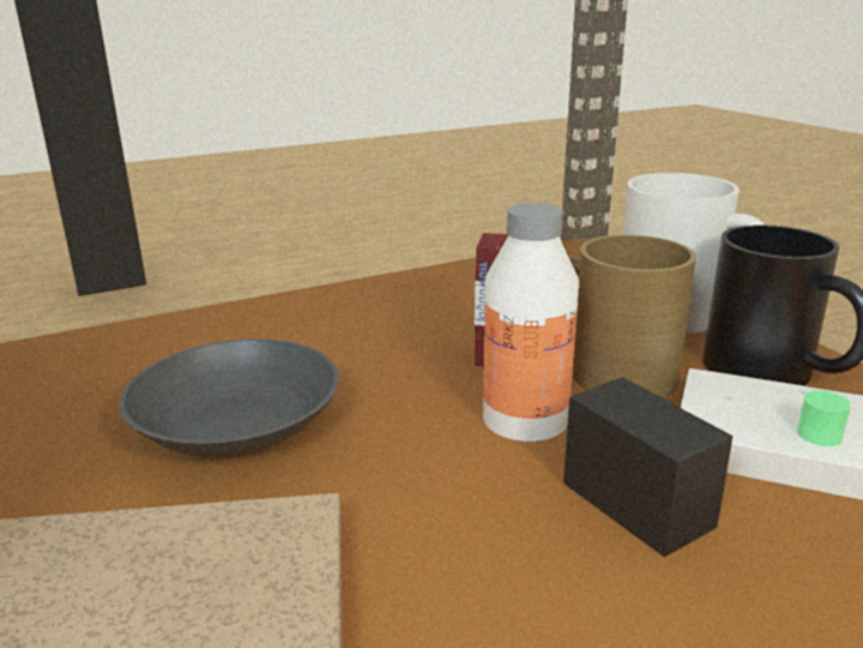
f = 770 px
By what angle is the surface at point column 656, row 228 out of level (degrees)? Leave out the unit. 90
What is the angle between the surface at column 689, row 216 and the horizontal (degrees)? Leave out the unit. 90
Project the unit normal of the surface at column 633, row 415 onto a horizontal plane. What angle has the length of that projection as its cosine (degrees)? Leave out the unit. 90
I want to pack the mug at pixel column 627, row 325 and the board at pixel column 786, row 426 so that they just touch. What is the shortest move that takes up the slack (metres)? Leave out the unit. 0.007
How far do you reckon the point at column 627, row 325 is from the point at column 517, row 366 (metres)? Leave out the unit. 0.084
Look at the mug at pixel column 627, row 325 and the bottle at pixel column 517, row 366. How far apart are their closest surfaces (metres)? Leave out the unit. 0.029
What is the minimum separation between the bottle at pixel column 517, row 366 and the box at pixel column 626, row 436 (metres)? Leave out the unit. 0.038
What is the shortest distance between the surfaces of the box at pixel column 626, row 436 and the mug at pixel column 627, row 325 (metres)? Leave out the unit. 0.069
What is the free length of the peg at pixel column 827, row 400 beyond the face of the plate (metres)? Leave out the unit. 0.021
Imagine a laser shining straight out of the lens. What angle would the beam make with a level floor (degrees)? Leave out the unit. 24
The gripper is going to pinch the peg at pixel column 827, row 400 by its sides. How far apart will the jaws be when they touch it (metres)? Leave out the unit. 0.023
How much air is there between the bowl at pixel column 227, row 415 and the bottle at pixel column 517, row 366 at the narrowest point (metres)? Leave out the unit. 0.087
